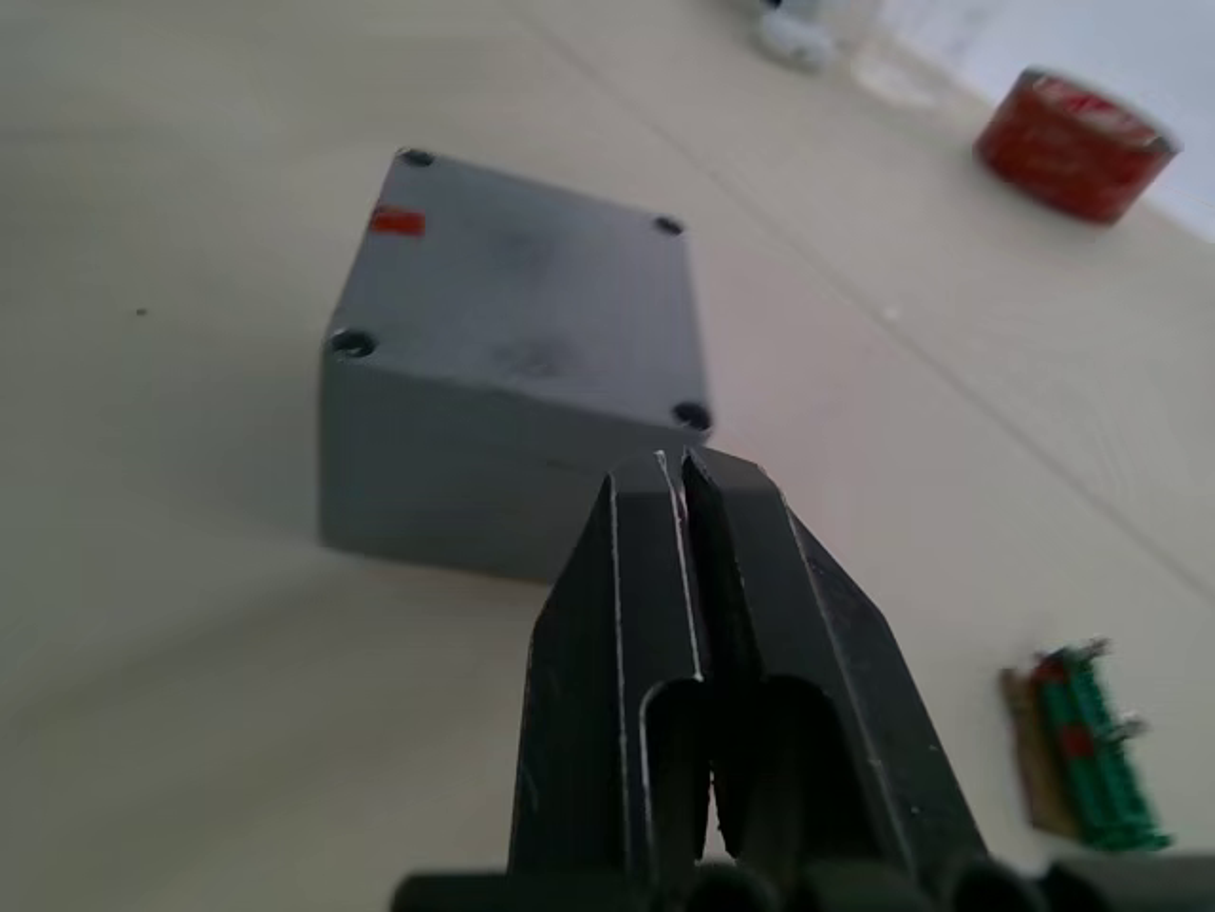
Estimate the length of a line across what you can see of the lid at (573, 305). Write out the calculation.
True size ~ 7.5 cm
Endpoints: (359, 249), (698, 339)
Size in the image = sqrt((698 - 359)**2 + (339 - 249)**2) = 351 px
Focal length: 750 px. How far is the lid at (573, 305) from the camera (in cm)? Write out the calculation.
Depth = focal length * true size / size in the image = 750 * 7.5 / 351 = 16.0 cm
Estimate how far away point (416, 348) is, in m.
0.136
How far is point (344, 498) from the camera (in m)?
0.159
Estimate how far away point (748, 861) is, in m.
0.067
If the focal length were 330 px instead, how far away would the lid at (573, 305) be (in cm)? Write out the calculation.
Depth = focal length * true size / size in the image = 330 * 7.5 / 351 = 7.1 cm
